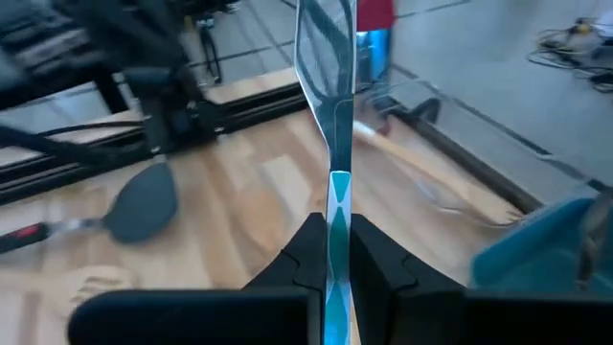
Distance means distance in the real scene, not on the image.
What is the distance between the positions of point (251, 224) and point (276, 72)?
43.1cm

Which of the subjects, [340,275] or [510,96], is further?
[510,96]

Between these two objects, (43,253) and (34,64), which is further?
(43,253)

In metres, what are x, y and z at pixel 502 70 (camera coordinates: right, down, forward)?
(1.656, -0.876, 2.614)

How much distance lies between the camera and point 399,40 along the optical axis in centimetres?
313.1

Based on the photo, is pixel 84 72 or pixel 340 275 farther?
pixel 84 72

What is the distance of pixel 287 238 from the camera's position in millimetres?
405

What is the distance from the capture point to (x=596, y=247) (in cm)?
30.5

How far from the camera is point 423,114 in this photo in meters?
0.559

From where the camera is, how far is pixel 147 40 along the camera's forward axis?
246 millimetres

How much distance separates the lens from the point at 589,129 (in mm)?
1976

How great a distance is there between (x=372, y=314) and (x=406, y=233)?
14.06 inches

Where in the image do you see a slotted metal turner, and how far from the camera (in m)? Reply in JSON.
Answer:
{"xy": [327, 57], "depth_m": 0.093}

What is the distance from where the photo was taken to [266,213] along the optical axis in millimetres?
436

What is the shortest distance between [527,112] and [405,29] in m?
1.728

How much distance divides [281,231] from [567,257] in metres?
0.347

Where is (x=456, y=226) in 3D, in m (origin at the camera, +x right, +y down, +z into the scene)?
(0.197, 0.069, 0.408)

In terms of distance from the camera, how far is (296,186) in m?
0.471
